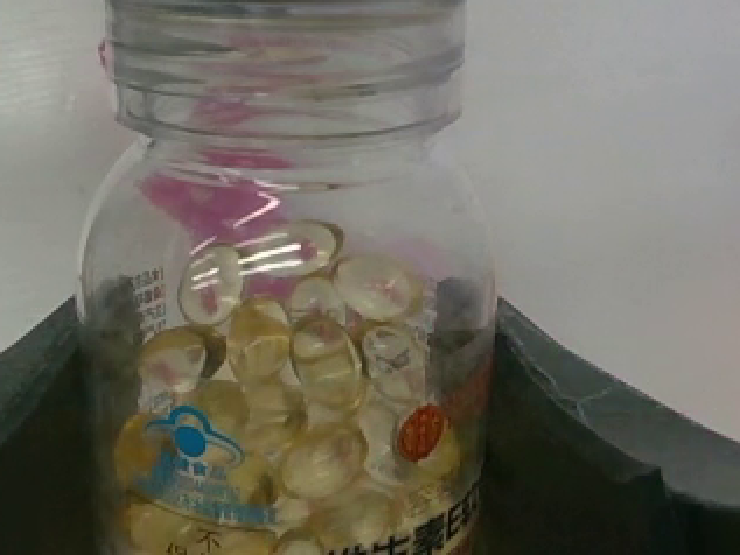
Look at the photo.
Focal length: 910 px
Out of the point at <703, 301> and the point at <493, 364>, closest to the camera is the point at <493, 364>.
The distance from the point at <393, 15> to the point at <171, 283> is 0.034 m.
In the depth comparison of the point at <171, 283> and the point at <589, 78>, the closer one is the point at <171, 283>.
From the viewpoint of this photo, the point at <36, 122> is 0.340 m away.
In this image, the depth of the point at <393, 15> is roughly 0.082 m.
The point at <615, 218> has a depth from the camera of 0.404 m.
